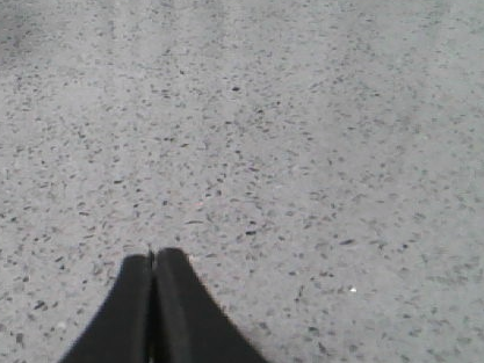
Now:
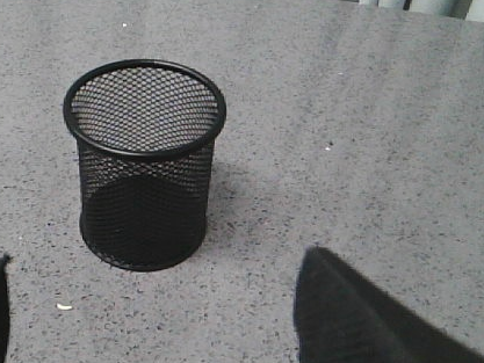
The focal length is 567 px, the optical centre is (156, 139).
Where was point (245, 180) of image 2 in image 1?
[6, 6]
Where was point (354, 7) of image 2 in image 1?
out of view
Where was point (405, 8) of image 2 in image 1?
out of view
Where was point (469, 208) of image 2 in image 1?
out of view
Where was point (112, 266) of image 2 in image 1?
out of view
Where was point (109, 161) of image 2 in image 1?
out of view
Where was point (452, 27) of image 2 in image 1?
out of view
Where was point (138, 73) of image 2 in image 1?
out of view
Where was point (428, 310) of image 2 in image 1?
[237, 51]
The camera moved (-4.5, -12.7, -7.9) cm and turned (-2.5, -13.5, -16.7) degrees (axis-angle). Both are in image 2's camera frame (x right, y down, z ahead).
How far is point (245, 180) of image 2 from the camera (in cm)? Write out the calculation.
Match in image 1: (6, 6)
Lens distortion: small
Without the rotation = (6, 6) rotated by (2.5, 13.5, 16.7) degrees = (187, -34)
Parallax in y = -34 - 180 = -214 px
Pixels from centre = -34 - 139 = -173 px
Depth = (focal length × move down - pixels from centre × move ahead) / parallax = (567 × (-12.7) - (-173) × (-7.9)) / (-214) = (-7200.9 - 1366.7) / (-214) = -8567.6 / (-214) = 40.0 cm
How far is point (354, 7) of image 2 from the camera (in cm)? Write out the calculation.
Match in image 1: out of view, so can't triangulate
Depth by eye ≈ 60.7 cm
